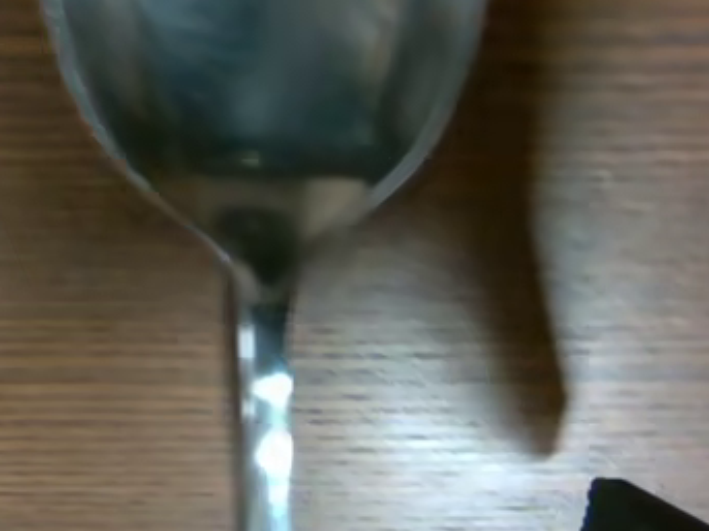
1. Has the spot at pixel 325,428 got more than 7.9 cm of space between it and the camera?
Yes.
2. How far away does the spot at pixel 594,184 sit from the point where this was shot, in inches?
Roughly 3.5 in from the viewpoint.
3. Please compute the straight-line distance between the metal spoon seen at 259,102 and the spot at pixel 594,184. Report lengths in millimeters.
Somewhere around 45 mm.
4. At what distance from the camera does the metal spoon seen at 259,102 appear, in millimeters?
Somewhere near 66 mm.
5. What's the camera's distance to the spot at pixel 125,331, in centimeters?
Its depth is about 8.9 cm.
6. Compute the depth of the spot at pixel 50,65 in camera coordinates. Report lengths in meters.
The camera is 0.072 m from the spot at pixel 50,65.
